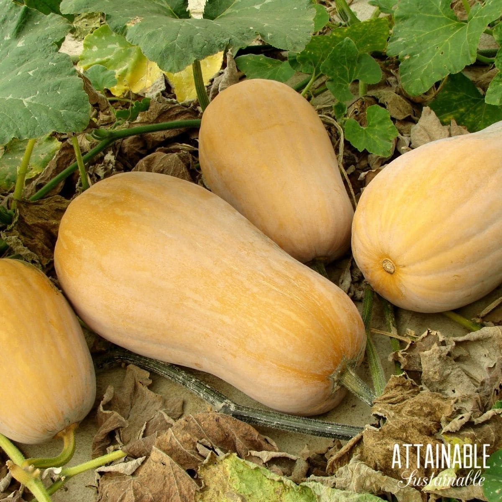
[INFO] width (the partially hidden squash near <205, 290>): 12.2 cm
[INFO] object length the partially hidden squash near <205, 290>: 24.5 cm
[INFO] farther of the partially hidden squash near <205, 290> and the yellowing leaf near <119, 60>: the yellowing leaf
